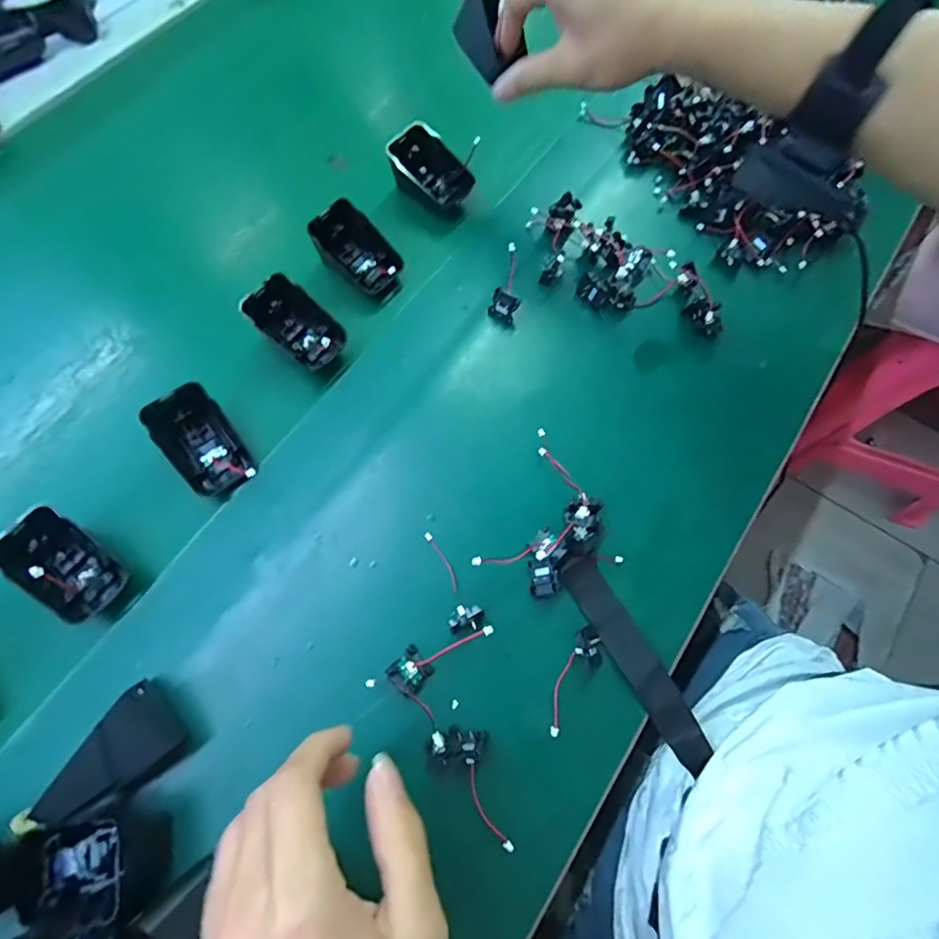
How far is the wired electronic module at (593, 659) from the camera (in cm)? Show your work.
Edge pixels: (596, 632), (550, 735)
Real span ~ 6.9 cm
Span in pixels = sqrt((596 - 550)**2 + (735 - 632)**2) = 113 px
Focal length ~ 530 px
Depth = focal length * real span / span in pixels = 530 * 6.9 / 113 = 32.4 cm
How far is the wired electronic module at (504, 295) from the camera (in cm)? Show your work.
Edge pixels: (515, 244), (490, 318)
Real span ~ 6.0 cm
Span in pixels = sqrt((515 - 490)**2 + (318 - 244)**2) = 78 px
Depth = focal length * real span / span in pixels = 530 * 6.0 / 78 = 40.8 cm
